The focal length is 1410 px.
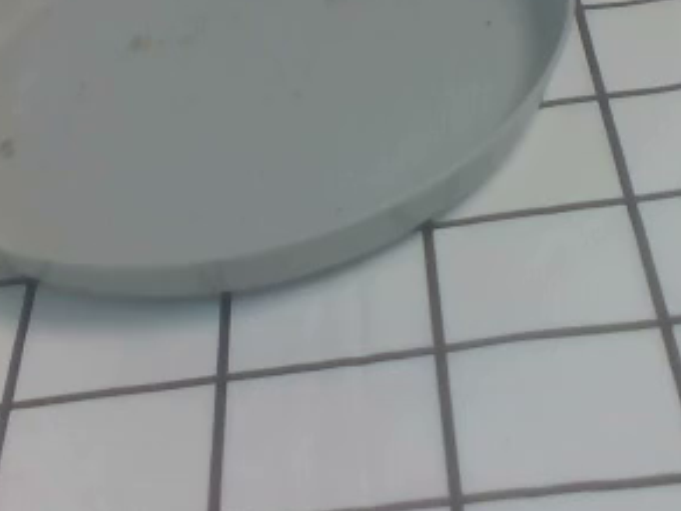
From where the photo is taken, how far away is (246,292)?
0.333 meters

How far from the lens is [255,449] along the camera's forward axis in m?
0.299

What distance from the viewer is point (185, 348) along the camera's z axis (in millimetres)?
323

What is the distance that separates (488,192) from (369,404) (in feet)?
0.233

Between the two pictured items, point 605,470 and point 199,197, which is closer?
point 605,470

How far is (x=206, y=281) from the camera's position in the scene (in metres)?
0.322

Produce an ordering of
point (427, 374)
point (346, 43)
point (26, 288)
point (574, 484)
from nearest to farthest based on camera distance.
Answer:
point (574, 484) → point (427, 374) → point (26, 288) → point (346, 43)

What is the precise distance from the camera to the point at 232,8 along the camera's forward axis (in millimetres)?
417

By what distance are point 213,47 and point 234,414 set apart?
13.5 cm

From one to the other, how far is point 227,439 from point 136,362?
3.4 centimetres

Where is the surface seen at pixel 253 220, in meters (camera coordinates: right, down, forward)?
(-0.021, -0.009, 0.347)

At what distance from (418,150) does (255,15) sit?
8.5 centimetres

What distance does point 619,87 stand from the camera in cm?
36.8

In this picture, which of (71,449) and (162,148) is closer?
(71,449)

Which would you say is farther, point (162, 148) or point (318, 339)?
point (162, 148)

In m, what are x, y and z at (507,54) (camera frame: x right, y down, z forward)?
(0.045, -0.054, 0.379)

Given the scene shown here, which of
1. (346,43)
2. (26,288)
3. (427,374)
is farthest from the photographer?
(346,43)

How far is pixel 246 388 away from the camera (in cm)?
31.2

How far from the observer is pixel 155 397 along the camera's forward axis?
31.4cm

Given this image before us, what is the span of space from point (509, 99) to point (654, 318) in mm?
82

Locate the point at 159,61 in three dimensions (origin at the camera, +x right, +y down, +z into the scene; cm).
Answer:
(-5.2, -5.5, 40.3)

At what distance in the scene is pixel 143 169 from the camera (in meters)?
0.368

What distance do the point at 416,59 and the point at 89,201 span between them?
96 mm
